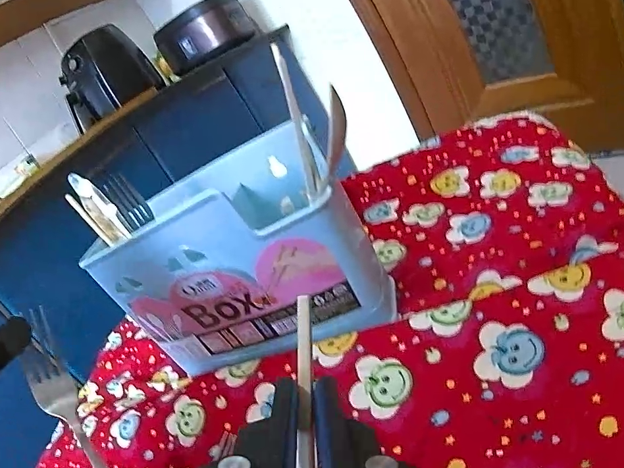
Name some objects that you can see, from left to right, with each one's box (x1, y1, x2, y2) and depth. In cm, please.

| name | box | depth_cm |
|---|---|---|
| black air fryer | [60, 24, 165, 132] | 87.5 |
| blue plastic utensil box | [79, 122, 396, 376] | 23.4 |
| blue wall cabinet | [226, 41, 355, 178] | 111.2 |

